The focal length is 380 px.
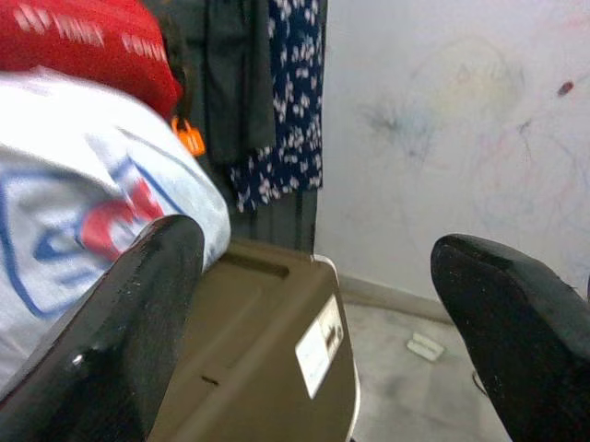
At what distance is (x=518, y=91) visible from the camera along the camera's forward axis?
3.532 feet

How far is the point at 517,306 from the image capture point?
0.069m

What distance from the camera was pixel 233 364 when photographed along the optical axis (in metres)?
0.268

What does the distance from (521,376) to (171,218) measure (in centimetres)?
8.2

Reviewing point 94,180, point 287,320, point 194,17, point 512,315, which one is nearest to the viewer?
point 512,315

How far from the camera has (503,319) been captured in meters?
0.073

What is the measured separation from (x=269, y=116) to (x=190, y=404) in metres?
0.672

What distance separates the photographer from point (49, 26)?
309mm

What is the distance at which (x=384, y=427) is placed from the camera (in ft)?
3.100

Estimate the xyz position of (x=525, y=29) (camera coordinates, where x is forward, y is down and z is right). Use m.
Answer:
(1.019, -0.531, 0.624)

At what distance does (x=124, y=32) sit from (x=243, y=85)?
45.4 centimetres

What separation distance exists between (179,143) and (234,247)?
5.15 inches

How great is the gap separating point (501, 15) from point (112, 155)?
3.801ft

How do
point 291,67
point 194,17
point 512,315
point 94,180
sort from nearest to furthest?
point 512,315, point 94,180, point 194,17, point 291,67

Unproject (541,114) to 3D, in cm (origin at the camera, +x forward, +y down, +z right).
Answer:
(107.0, -31.0, 70.3)

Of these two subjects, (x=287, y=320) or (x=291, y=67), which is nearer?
(x=287, y=320)

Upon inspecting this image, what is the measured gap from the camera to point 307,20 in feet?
3.241

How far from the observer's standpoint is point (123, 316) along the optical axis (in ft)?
0.198

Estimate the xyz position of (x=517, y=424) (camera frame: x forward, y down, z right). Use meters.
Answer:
(0.070, 0.038, 0.041)

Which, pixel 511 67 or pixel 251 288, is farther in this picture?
pixel 511 67

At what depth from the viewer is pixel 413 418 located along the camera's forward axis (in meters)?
0.975

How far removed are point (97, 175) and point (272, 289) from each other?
19.1cm

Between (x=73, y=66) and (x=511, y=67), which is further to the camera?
(x=511, y=67)
